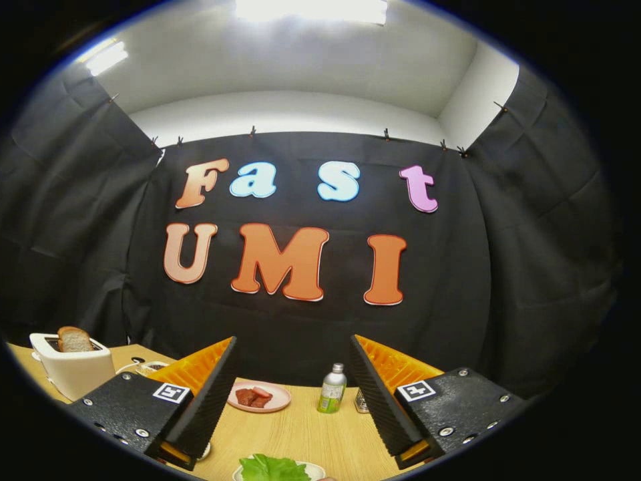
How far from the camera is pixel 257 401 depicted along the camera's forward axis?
0.423 metres

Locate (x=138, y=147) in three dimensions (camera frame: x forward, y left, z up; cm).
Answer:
(99.5, 123.6, 78.3)

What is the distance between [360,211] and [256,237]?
0.476 m

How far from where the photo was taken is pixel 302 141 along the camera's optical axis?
3.777ft

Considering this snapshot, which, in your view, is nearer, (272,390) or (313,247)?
(272,390)

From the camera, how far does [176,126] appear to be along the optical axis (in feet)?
5.015

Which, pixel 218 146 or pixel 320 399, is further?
pixel 218 146

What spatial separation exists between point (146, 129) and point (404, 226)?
2711 mm

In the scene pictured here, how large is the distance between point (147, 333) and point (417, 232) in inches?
58.71

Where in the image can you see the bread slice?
[74, 340]

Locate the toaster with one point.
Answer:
(75,369)

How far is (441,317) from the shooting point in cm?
76.9

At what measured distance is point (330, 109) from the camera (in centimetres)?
177.7

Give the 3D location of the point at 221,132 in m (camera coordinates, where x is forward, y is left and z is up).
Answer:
(1.475, 0.786, 1.042)

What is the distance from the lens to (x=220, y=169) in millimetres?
1099

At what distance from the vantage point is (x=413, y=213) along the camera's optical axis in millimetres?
952

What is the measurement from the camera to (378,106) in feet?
6.225

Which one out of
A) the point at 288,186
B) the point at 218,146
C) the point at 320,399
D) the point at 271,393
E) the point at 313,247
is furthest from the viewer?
the point at 218,146

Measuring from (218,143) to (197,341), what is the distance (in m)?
1.346
